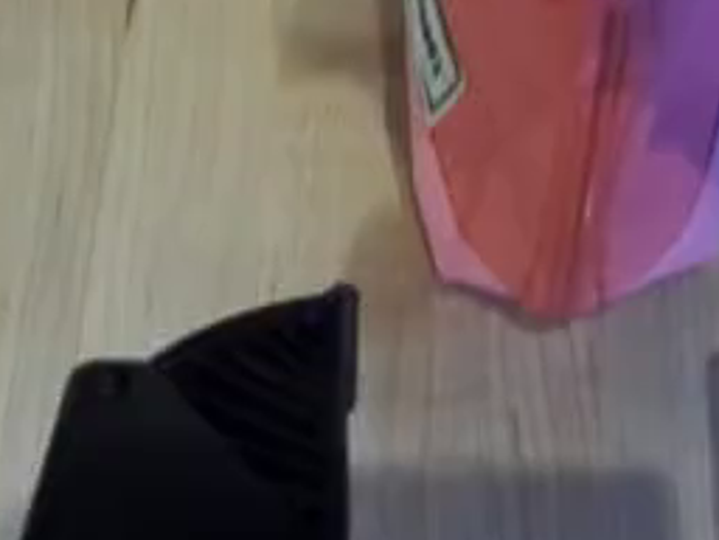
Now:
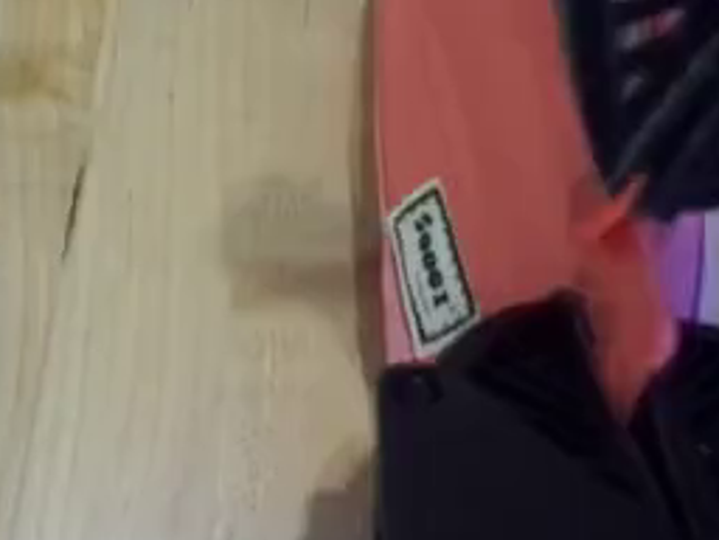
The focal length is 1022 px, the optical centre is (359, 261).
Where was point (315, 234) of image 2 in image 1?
[360, 10]
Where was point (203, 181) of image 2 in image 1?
out of view
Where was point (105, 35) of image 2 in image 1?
out of view
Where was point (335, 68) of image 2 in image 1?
out of view
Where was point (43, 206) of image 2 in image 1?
out of view
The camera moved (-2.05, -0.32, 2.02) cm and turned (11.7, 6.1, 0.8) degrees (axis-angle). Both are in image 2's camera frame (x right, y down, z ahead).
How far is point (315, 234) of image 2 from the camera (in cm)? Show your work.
Match in image 1: (360, 10)
Lens distortion: small
Corrected for the turn = (360, 10) rotated by (-11.7, -6.1, -0.8) degrees = (250, 224)
Parallax in x = 250 - 315 = -65 px
Pixels from centre = 250 - 359 = -109 px
Depth = (focal length * move right - pixels from centre * move ahead) / parallax = (1022 * (-2.05) - (-109) * 2.02) / (-65) = (-2095.1 - (-220.18)) / (-65) = -1874.92 / (-65) = 28.8 cm
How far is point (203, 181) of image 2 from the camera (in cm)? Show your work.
Match in image 1: out of view, so can't triangulate
Depth ≈ 28.9 cm
